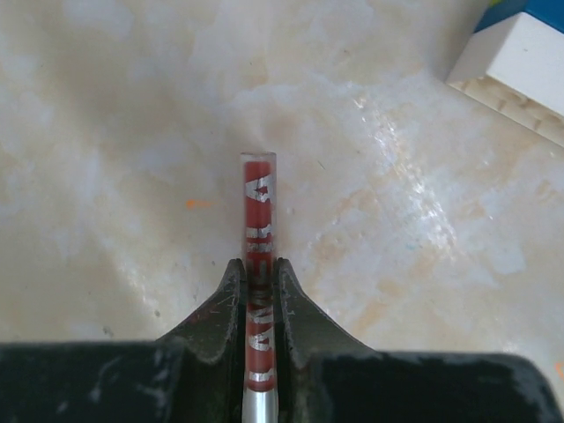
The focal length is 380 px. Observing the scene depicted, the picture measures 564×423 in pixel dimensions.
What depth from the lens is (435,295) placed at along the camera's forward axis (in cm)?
16.5

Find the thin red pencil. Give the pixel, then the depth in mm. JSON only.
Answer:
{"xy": [258, 203], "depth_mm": 134}

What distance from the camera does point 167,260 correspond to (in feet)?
0.54

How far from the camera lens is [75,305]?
16.9cm

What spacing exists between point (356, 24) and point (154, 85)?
0.261ft

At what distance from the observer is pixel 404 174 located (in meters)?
0.15

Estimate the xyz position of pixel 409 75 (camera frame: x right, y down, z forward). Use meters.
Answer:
(0.048, -0.051, 0.144)

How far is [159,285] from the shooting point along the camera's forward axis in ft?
0.55

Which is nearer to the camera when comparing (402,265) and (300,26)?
(300,26)

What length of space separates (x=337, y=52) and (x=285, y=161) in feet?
0.15

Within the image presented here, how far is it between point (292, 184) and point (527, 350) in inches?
5.09

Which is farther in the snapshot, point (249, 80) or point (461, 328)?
point (461, 328)

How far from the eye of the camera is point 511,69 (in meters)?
0.11

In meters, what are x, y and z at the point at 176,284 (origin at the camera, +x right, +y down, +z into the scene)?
(-0.046, 0.032, 0.166)

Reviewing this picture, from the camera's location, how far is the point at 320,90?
146mm

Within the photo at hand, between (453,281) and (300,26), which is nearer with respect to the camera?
(300,26)

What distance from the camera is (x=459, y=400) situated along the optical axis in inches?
1.23

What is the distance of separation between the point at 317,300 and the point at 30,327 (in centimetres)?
13.3
